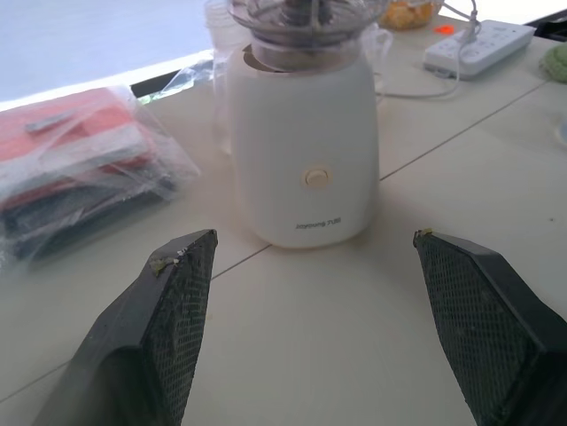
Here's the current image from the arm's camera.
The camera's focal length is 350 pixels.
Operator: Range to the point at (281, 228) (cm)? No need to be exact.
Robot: 29 centimetres
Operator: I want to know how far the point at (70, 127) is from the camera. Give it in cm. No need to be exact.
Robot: 41 centimetres
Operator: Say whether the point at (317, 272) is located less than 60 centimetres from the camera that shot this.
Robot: Yes
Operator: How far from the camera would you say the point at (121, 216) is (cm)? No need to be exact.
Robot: 38 centimetres
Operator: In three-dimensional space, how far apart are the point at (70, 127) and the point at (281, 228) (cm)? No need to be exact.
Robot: 30 centimetres
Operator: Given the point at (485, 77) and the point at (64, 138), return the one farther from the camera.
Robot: The point at (485, 77)
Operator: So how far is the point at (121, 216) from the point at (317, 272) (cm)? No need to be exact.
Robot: 23 centimetres
